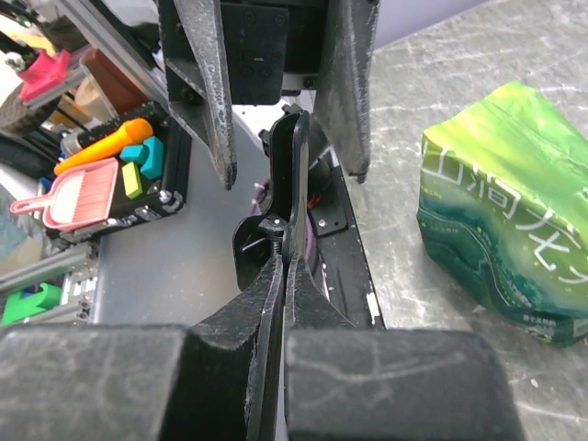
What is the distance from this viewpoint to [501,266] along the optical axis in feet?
1.013

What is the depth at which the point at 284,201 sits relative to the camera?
0.149m

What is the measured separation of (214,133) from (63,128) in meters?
2.598

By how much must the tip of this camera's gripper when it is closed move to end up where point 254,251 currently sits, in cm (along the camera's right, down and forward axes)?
(-1.3, -0.6, -0.8)

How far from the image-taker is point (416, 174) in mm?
534

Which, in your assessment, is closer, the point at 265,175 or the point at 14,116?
the point at 265,175

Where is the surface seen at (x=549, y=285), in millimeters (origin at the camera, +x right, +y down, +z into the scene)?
(190, 51, 273)

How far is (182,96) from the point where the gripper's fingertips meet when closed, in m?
0.102

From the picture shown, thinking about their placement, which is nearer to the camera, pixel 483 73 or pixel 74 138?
pixel 483 73

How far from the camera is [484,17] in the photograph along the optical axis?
624mm

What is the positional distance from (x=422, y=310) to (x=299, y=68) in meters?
0.349

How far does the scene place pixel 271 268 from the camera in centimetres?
12.4

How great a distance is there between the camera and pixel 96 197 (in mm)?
669

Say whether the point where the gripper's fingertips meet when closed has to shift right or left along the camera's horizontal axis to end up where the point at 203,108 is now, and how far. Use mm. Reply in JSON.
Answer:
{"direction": "left", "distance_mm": 43}

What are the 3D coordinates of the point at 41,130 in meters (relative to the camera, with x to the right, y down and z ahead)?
(-1.535, -0.524, 2.118)

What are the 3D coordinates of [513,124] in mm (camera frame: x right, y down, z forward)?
(189, -84, 319)

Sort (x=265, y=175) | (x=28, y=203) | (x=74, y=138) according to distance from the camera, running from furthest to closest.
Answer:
(x=74, y=138) → (x=28, y=203) → (x=265, y=175)

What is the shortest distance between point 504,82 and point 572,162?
32.3cm

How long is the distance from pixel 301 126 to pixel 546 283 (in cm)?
24.7

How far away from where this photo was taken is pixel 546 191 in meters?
0.262

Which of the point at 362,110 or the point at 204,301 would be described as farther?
the point at 204,301

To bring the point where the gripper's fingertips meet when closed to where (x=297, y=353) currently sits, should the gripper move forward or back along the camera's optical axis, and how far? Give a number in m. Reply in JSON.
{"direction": "back", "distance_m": 0.117}

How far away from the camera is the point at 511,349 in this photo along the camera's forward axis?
39.2 centimetres

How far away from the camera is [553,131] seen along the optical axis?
31.0cm

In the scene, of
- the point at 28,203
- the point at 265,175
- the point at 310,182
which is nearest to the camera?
the point at 310,182

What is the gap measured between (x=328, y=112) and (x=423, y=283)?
13.40 inches

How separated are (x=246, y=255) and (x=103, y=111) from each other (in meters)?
0.792
